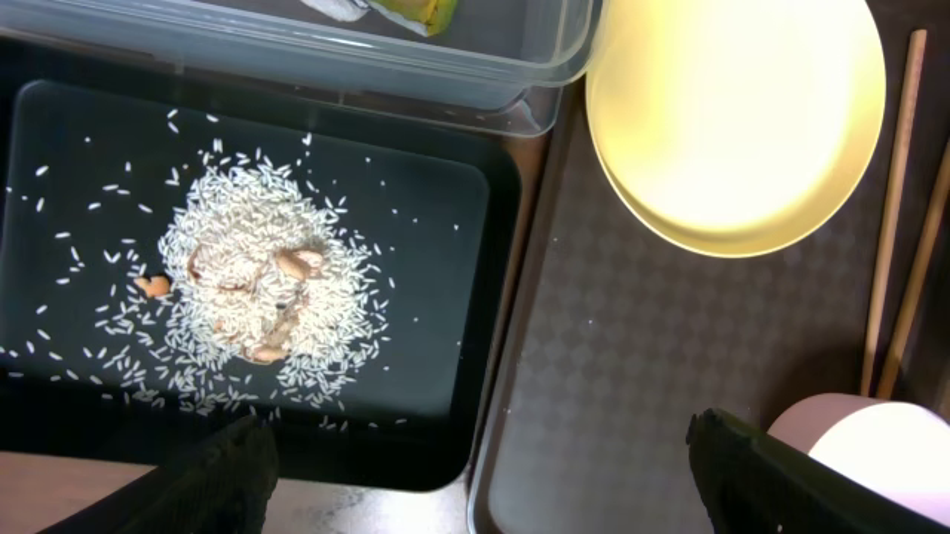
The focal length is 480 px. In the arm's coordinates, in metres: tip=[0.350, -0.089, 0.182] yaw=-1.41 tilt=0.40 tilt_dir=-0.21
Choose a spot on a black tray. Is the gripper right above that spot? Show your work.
Black tray: at (74, 97)
Spot straight below the gripper: (427, 299)
Gap right in the image ≈ -0.180 m
Gap up in the image ≈ 0.107 m
Image right, in the arm's axes = (cos(yaw), sin(yaw)) = (cos(-1.41), sin(-1.41)) = (0.160, -0.987)
Image up, in the arm's axes = (-sin(yaw), cos(yaw)) = (0.987, 0.160)
Move = gap right × image right + gap up × image up = -0.180 × (0.160, -0.987) + 0.107 × (0.987, 0.160) = (0.077, 0.195) m
New position = tip + move = (0.350, -0.089) + (0.077, 0.195) = (0.427, 0.106) m
Length of the move = √(0.077² + 0.195²) = 0.210 m
Lined up (within 0.02 m)? 0.210 ≥ 0.02, so no
